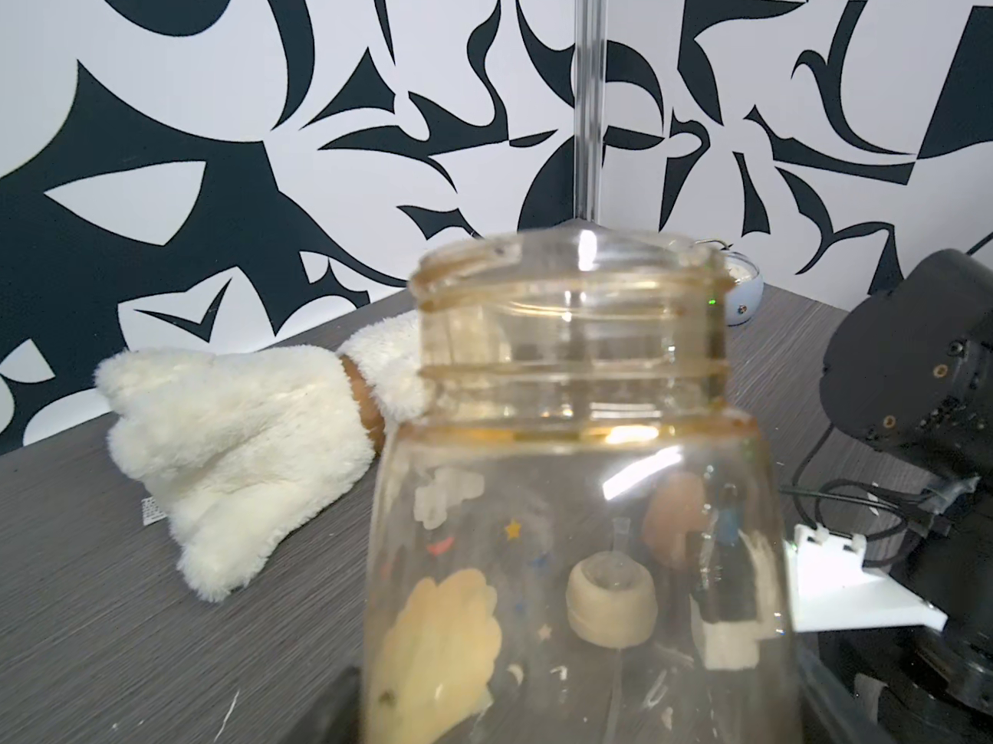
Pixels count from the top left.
How far to the left or right of where the gripper is pointing is the small brown-and-white plush toy? Report lengths in mm. Roughly is fine. -> Left by 204 mm
Along the approach axis only, how far from the fingertips to the small brown-and-white plush toy? Report lengths in mm. Roughly is fine. -> Approximately 210 mm
